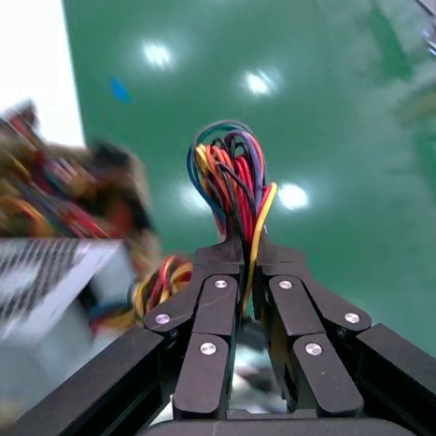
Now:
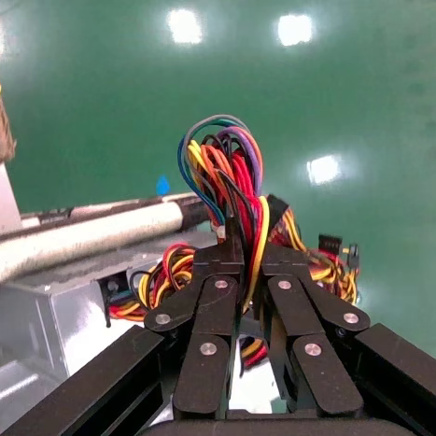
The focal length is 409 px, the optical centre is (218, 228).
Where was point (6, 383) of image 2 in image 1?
out of view
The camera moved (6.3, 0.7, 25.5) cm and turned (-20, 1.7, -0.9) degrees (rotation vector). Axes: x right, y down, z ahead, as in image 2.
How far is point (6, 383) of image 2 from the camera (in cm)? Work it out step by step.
In image 1: out of view, so can't triangulate
Depth by eye ≈ 31.3 cm
